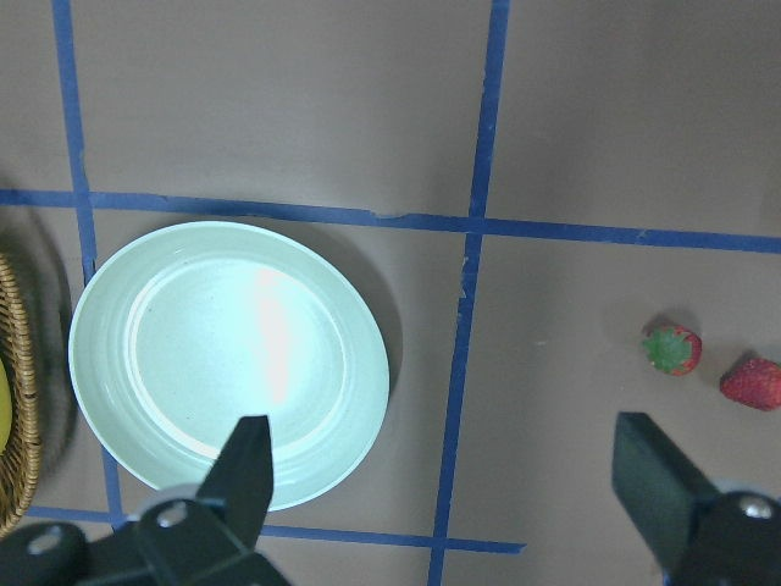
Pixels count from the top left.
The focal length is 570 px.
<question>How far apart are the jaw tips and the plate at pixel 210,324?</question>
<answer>Around 9 in to the plate at pixel 210,324.</answer>
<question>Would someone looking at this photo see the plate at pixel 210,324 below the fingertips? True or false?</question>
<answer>False.</answer>
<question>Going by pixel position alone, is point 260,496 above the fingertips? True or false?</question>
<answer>False.</answer>
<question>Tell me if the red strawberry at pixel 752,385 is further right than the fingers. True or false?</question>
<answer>True</answer>
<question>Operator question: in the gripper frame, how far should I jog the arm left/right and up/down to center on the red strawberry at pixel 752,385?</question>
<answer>Move 8 in right and 2 in down.</answer>
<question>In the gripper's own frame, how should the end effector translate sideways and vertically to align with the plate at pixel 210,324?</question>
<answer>It's 5 in left and 1 in down.</answer>
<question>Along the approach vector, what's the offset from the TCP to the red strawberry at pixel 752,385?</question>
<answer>Approximately 7 in.</answer>
